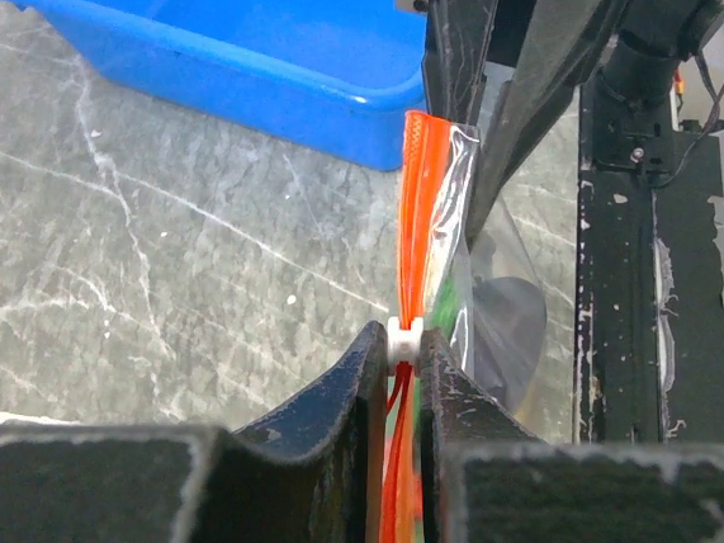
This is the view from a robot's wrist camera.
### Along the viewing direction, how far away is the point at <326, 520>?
I'd estimate 51 millimetres.

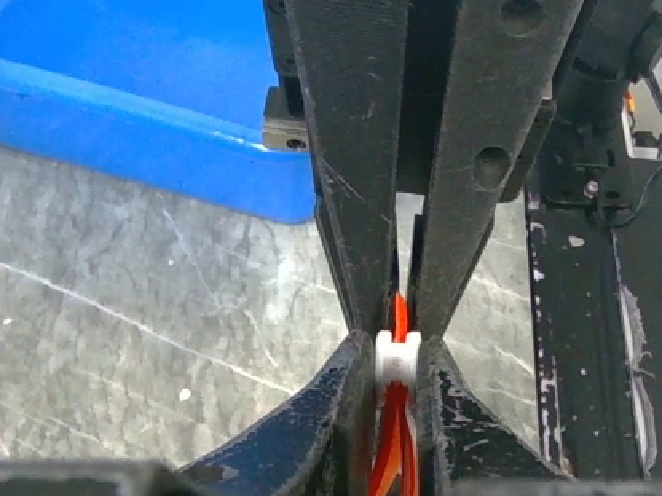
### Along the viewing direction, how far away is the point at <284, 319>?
I'd estimate 467 millimetres.

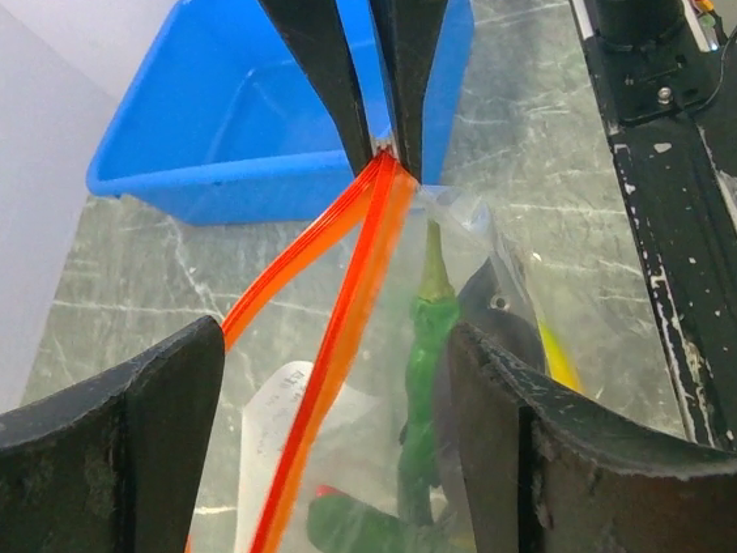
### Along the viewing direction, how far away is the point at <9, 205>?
I'd estimate 727 millimetres.

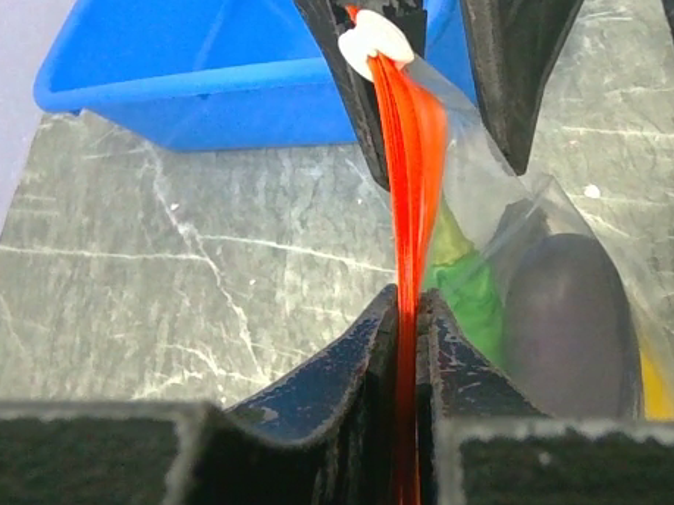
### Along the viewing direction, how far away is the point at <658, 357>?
I'd estimate 333 millimetres.

